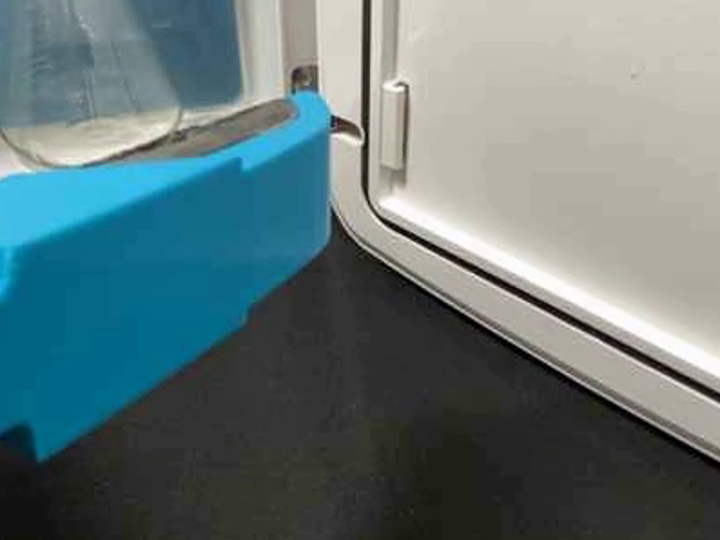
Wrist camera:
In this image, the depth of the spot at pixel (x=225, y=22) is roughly 38.3 centimeters.
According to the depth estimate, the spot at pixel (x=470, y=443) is 25.6 centimeters from the camera.
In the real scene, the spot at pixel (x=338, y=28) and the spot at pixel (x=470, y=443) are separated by 15.5 centimeters, point to point.
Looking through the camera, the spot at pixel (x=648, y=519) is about 23.2 centimeters away.
